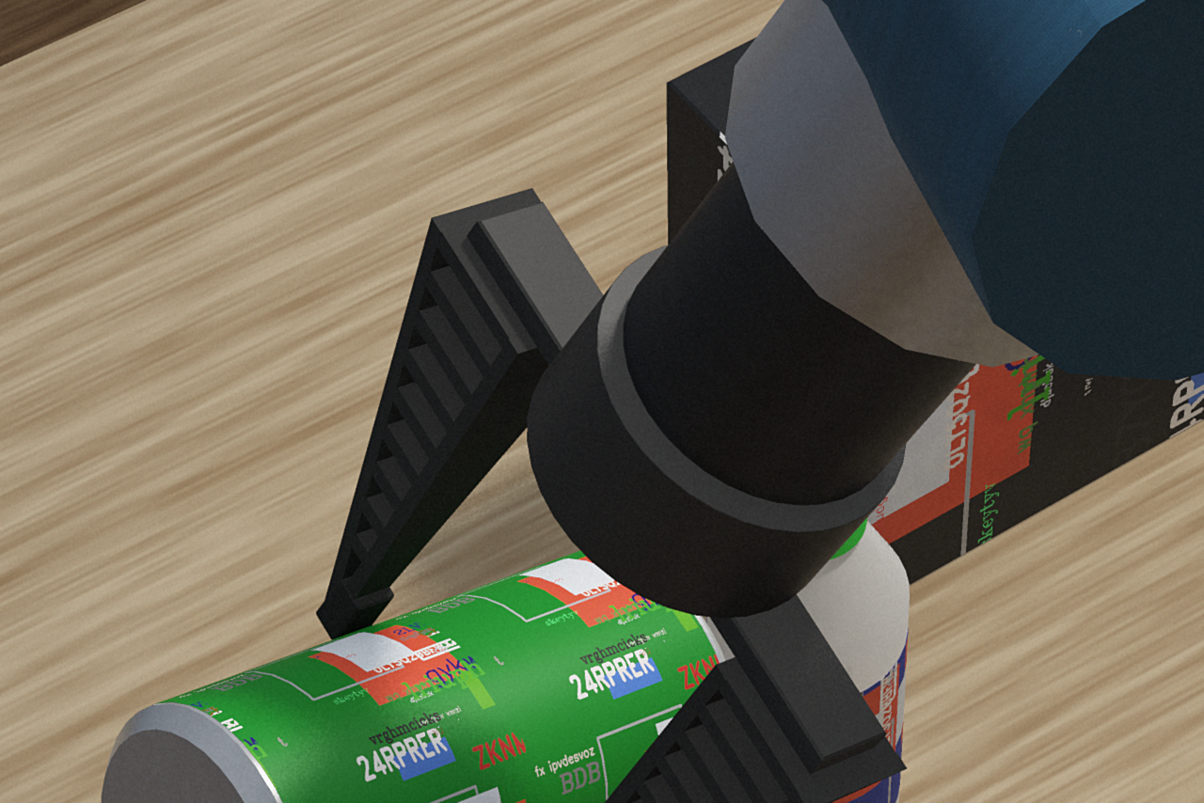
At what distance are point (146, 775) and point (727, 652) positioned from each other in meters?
0.351

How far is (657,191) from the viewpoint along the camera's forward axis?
1498 mm

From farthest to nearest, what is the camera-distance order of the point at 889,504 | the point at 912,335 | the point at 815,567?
the point at 889,504 > the point at 815,567 > the point at 912,335

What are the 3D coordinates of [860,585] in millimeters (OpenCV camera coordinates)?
(68, 48, 1242)

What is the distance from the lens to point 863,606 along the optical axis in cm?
124.5

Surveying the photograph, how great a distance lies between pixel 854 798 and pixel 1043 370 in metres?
0.145

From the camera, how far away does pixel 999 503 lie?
139.2 cm

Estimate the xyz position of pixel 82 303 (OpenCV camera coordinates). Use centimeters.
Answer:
(-16.2, -3.1, 147.1)

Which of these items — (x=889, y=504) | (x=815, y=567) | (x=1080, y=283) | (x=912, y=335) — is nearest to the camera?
(x=1080, y=283)

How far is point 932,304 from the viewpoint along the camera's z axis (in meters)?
0.777

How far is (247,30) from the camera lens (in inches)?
60.94

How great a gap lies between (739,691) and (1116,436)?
1.836ft

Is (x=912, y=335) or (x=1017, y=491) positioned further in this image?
(x=1017, y=491)

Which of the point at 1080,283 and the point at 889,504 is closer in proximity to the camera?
the point at 1080,283

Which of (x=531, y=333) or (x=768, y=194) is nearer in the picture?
(x=768, y=194)

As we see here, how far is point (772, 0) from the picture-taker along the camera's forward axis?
5.095 feet

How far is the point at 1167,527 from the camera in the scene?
1.405 metres

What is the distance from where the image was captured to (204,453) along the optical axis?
1.430 metres

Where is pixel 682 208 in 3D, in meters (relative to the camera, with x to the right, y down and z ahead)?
(0.022, -0.053, 1.285)

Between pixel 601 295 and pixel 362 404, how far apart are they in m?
0.552

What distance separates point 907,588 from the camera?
1263 mm

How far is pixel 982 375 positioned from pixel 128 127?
12.88 inches

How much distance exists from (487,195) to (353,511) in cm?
55.5
